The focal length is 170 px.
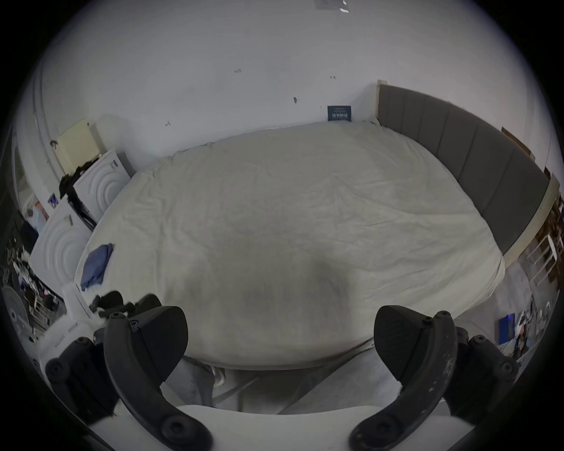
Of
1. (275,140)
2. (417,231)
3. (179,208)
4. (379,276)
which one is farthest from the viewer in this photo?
(275,140)

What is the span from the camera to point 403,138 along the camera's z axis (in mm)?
640

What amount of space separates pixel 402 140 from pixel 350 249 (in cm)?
72.3

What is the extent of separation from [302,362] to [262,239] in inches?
10.96

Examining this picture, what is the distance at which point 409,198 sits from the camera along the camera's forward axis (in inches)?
15.48

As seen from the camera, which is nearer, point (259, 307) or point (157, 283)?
point (259, 307)

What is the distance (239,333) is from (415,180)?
0.665 meters

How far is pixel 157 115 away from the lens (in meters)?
0.864

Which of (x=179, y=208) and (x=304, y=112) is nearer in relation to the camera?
(x=179, y=208)

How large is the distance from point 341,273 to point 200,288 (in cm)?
30.6

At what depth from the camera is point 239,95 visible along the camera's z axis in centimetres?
87.4

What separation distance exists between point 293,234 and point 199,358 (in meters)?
0.347

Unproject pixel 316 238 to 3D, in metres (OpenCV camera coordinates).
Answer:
(0.079, 0.028, 0.375)

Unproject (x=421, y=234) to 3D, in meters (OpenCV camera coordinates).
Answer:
(0.345, 0.022, 0.320)

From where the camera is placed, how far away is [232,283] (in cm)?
33.0

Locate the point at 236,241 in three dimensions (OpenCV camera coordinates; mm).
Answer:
(-113, 39, 399)

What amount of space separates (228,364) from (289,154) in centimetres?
72.0

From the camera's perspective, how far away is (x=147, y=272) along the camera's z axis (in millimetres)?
366

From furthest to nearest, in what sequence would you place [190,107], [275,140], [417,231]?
[190,107] > [275,140] > [417,231]

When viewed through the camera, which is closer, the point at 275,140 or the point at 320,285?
the point at 320,285

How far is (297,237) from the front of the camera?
0.385m

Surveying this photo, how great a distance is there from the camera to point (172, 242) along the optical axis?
1.394ft

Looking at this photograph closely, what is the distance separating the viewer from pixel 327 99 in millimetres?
903
